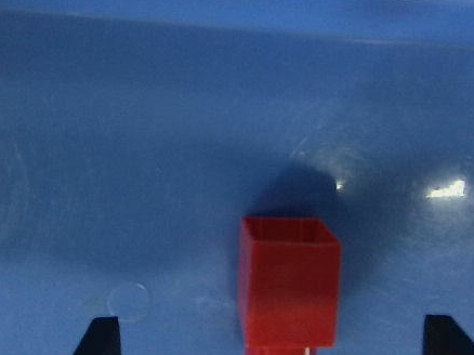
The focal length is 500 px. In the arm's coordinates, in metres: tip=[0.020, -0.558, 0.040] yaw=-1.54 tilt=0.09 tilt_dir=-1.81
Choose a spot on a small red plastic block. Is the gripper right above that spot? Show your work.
Small red plastic block: pixel (289, 298)
Where the gripper would land: (269, 309)
Error right in the image ≈ 0.006 m
Error up in the image ≈ 0.004 m
Image right, in the arm's axes = (cos(yaw), sin(yaw)) = (cos(-1.54), sin(-1.54)) = (0.031, -1.000)
Image up, in the arm's axes = (-sin(yaw), cos(yaw)) = (1.000, 0.031)
Move = error right × image right + error up × image up = 0.006 × (0.031, -1.000) + 0.004 × (1.000, 0.031) = (0.004, -0.006) m
New position = tip + move = (0.020, -0.558) + (0.004, -0.006) = (0.024, -0.564) m
Length of the move = √(0.004² + (-0.006)²) = 0.007 m
Lined up (within 0.02 m)? 0.007 < 0.02, so yes
